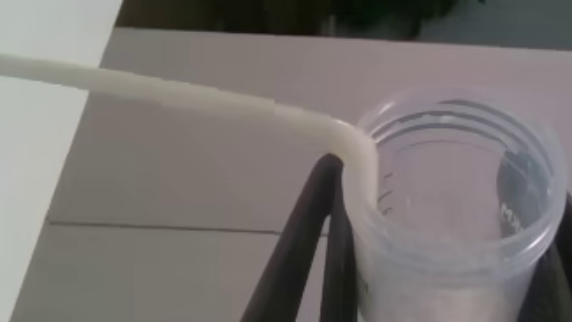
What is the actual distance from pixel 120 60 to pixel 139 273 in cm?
44.3

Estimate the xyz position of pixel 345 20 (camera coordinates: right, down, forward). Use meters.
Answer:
(0.445, -1.010, 4.160)

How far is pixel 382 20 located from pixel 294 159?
3.239m

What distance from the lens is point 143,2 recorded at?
2.612 metres

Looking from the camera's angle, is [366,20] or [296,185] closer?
[296,185]

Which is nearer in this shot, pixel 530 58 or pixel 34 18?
pixel 34 18

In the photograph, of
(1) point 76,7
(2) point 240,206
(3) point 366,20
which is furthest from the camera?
(3) point 366,20

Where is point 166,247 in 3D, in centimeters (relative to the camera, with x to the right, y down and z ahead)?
(-21.7, 16.3, 111.1)

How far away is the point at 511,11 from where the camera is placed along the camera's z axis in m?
3.942

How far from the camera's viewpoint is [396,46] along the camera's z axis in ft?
3.932

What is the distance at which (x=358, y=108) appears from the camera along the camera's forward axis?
117.1 centimetres

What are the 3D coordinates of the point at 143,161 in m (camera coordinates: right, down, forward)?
(-0.274, 0.002, 1.192)

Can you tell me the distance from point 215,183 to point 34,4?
83.7 centimetres

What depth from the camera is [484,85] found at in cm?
116.3

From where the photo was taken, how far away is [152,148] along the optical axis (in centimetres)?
119.8

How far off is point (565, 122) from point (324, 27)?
2890 millimetres

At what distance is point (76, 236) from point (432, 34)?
336.6 cm

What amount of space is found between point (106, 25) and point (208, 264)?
726 mm

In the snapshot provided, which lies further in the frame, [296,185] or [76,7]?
[296,185]

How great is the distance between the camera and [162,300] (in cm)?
106.2

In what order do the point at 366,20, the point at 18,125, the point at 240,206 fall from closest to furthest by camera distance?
the point at 18,125
the point at 240,206
the point at 366,20

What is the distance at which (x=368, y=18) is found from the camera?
416.6 centimetres

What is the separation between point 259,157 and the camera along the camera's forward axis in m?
1.173
